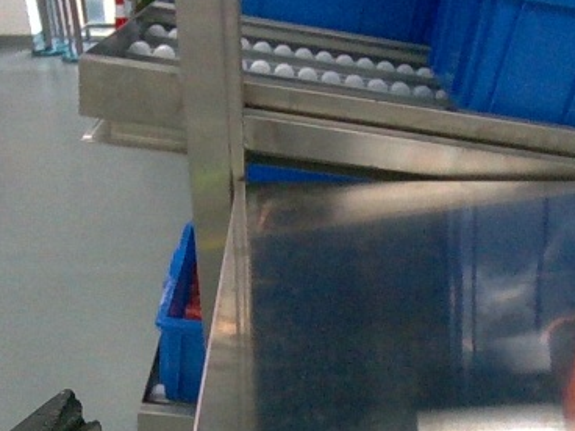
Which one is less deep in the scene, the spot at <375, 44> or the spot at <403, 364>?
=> I'd say the spot at <403, 364>.
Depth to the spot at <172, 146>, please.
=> Roughly 77.1cm.
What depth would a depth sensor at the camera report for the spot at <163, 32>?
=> 109.8cm, roughly.
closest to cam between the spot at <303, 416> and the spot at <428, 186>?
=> The spot at <303, 416>, I think.
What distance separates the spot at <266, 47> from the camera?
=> Depth: 111.1cm.
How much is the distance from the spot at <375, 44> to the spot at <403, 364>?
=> Looks like 87.1cm.
